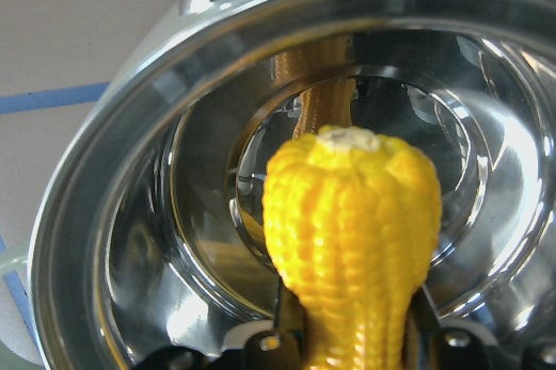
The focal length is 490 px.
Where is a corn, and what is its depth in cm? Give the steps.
Location: (352, 197)
Edges: (268, 251), (432, 251)
Apparent span = 432 - 268 = 164 px
Real span ≈ 4.5 cm
Depth = focal length × real span / apparent span = 490 × 4.5 / 164 = 13.4 cm
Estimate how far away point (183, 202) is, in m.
0.235
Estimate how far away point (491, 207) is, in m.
0.260
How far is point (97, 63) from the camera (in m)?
0.267
